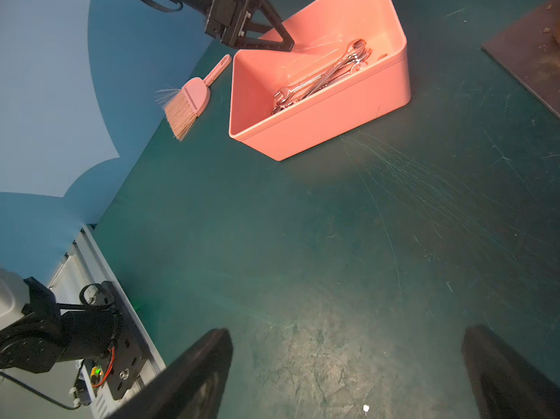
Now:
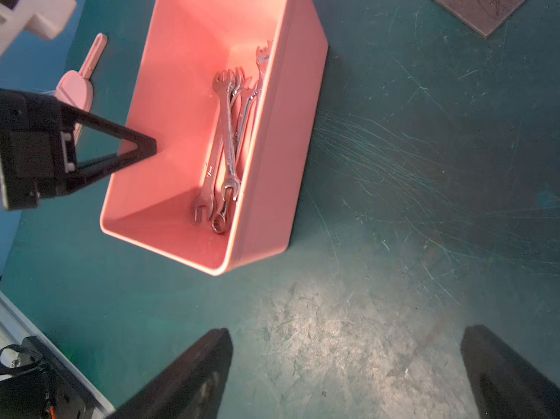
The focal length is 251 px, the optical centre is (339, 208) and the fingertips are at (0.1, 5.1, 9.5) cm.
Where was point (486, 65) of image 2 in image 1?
out of view
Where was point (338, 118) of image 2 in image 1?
[422, 165]
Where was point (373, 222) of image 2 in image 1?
[440, 263]
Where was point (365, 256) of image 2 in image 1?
[427, 291]
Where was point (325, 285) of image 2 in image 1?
[385, 309]
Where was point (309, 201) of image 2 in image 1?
[382, 229]
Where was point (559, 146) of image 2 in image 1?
out of view
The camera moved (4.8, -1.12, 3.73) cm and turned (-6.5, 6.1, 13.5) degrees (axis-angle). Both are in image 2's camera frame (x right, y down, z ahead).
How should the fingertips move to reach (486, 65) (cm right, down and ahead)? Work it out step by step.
In image 1: out of view, so can't triangulate
Depth ≈ 20.5 cm
Right of the camera ≈ 12.0 cm
Down from the camera ≈ -11.0 cm
From the fingertips = (right, down, depth) - fingertips = (12.0, -11.0, 20.5) - (0.1, 5.1, 9.5) = (11.9, -16.1, 11.0) cm
Between the fingers? no
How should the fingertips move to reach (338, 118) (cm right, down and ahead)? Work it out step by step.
In image 1: (422, 165)
Lens distortion: small
Corrected for the turn = (422, 165) rotated by (6.5, -6.1, -13.5) degrees = (380, 121)
Shift in x = 380 - 338 = 42 px
Pixels from centre = 380 - 339 = 41 px
Depth = (focal length · move right - pixels from centre · move ahead) / shift = (251 · 4.8 - 41 · 3.73) / 42 = (1204.8 - 152.93) / 42 = 1051.87 / 42 = 25.0 cm
Right of the camera ≈ -0.1 cm
Down from the camera ≈ -8.4 cm
From the fingertips = (right, down, depth) - fingertips = (-0.1, -8.4, 25.0) - (0.1, 5.1, 9.5) = (-0.2, -13.5, 15.5) cm
Between the fingers? no
